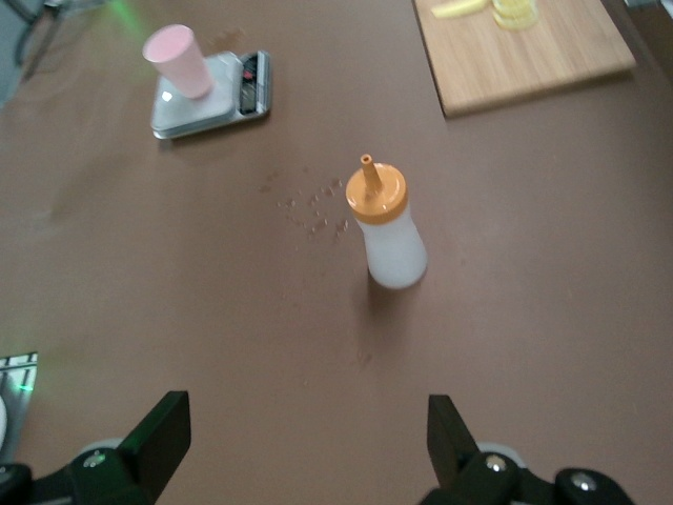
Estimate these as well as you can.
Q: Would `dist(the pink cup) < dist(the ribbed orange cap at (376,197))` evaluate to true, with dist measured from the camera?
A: no
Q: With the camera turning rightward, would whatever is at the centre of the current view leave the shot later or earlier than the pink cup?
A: later
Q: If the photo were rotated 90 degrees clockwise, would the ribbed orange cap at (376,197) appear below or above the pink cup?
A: below
